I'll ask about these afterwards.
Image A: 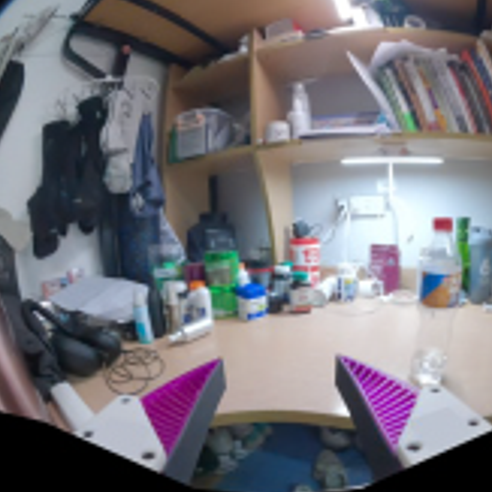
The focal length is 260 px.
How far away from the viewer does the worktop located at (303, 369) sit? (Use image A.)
About 40.0 cm.

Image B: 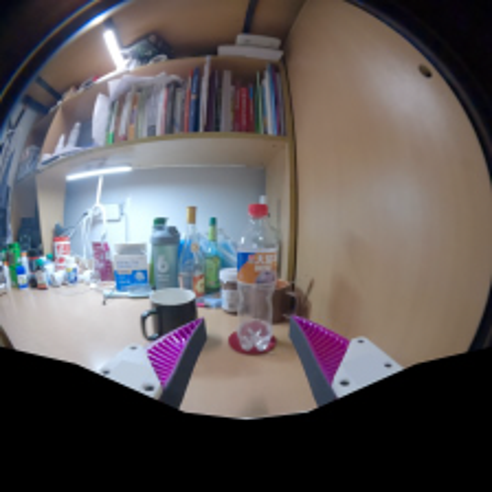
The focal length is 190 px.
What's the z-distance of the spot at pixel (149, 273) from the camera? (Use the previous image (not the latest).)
About 73.7 cm.

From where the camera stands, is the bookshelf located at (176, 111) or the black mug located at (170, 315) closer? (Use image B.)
The black mug.

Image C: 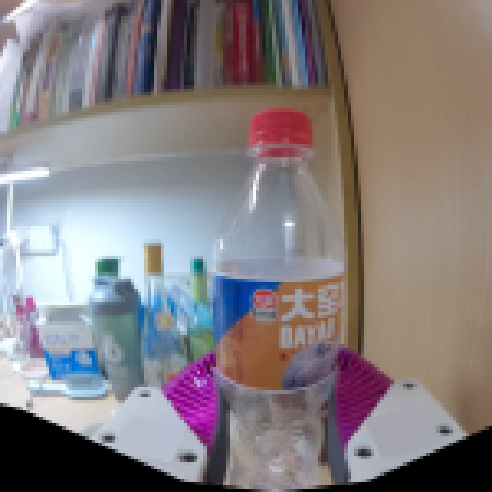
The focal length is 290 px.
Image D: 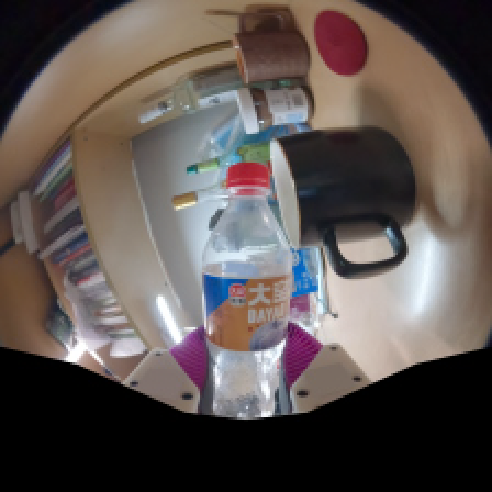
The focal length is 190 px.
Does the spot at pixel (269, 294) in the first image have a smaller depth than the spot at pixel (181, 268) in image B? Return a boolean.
False

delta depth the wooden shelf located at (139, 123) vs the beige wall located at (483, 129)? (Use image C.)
About 26.5 cm.

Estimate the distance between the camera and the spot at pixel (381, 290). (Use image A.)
About 75.0 cm.

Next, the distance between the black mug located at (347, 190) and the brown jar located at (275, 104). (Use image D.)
About 22.3 cm.

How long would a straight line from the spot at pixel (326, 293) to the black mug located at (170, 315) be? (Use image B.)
About 28.8 cm.

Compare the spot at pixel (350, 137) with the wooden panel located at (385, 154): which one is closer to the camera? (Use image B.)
The wooden panel located at (385, 154).

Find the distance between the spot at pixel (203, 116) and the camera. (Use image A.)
About 76.7 cm.

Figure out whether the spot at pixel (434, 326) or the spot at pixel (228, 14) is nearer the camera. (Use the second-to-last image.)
The spot at pixel (434, 326).

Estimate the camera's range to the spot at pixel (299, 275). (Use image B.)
About 47.3 cm.

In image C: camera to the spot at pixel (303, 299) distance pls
About 8.8 cm.

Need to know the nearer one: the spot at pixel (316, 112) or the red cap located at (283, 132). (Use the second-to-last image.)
The red cap located at (283, 132).

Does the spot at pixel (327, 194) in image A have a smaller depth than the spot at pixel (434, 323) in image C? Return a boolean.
False

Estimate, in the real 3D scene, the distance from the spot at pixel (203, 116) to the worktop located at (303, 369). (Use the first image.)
About 76.0 cm.

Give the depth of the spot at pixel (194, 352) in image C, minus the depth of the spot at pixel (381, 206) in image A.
-44.7 cm.

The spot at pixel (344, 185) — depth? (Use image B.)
About 28.4 cm.

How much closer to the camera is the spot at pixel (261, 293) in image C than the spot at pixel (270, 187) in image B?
57.3 cm.

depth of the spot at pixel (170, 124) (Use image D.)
About 57.8 cm.

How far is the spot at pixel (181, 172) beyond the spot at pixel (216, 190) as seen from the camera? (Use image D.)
About 25.7 cm.

